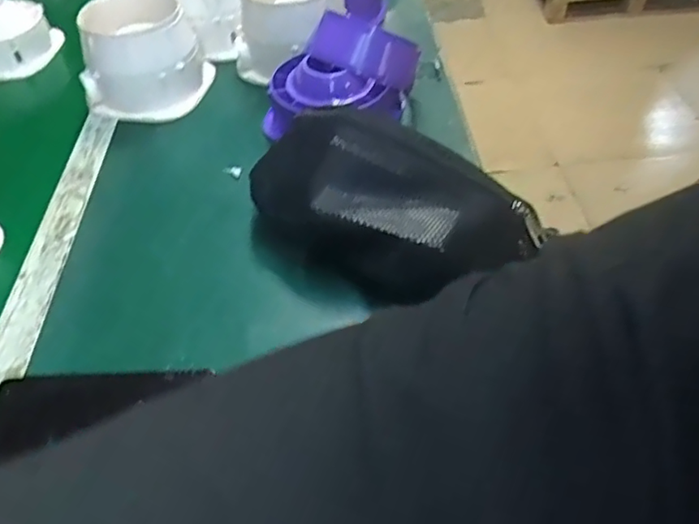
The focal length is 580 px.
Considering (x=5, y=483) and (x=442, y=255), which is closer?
(x=5, y=483)

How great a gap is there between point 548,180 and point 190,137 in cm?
120.9

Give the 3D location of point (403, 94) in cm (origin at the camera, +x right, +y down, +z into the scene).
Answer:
(6.1, -18.9, 64.8)

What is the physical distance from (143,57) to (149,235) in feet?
0.731

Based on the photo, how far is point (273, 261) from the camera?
498 mm

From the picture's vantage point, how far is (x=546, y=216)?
1.550m

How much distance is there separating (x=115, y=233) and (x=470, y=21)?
1985 millimetres

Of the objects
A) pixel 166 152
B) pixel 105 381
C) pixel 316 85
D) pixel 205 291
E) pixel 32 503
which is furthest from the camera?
pixel 166 152

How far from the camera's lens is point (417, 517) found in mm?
162

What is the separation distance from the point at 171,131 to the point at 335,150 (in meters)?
0.278

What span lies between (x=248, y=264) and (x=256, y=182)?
0.074 meters

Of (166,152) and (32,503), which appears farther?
(166,152)

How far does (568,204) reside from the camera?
153.5 centimetres

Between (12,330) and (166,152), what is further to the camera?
(166,152)

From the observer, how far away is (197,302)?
1.695 feet

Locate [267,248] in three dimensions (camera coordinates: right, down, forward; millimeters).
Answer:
(-71, -12, 502)

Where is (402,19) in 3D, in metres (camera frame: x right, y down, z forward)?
(0.077, -0.354, 0.841)

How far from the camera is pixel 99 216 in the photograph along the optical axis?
585 millimetres

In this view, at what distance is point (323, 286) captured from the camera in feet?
1.557

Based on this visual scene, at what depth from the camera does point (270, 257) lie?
0.499 metres

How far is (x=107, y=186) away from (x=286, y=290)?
256 mm

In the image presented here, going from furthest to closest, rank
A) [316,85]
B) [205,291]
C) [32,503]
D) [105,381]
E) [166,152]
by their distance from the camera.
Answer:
[166,152], [316,85], [205,291], [105,381], [32,503]

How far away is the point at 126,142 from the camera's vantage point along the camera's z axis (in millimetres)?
660
